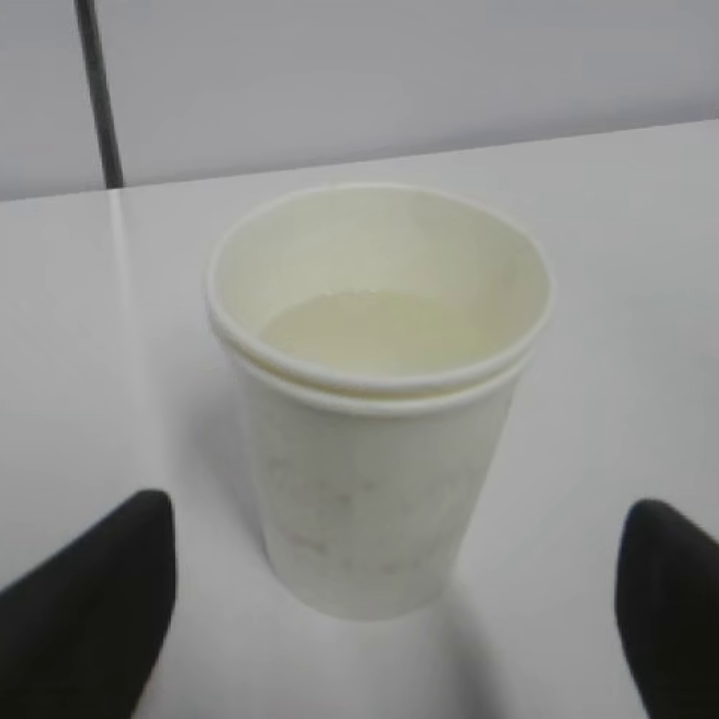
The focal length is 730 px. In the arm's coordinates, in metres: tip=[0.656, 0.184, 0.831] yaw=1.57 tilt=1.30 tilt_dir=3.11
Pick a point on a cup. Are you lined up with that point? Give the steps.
Cup: pixel (379, 435)
Going straight down, the gripper lands at: (372, 711)
Offset right in the picture ~ -0.005 m
Offset up in the picture ~ 0.013 m
Picture right, in the arm's axes = (cos(yaw), sin(yaw)) = (cos(1.57), sin(1.57)) = (0.001, 1.000)
Picture up, in the arm's axes = (-sin(yaw), cos(yaw)) = (-1.000, 0.001)
Move = offset right * picture right + offset up * picture up = -0.005 * (0.001, 1.000) + 0.013 * (-1.000, 0.001) = (-0.013, -0.005) m
Target = tip + move = (0.656, 0.184) + (-0.013, -0.005) = (0.643, 0.179) m
Distance to move = sqrt((-0.013)**2 + (-0.005)**2) = 0.014 m
Lined up (within 0.02 m)? 0.014 < 0.02, so yes
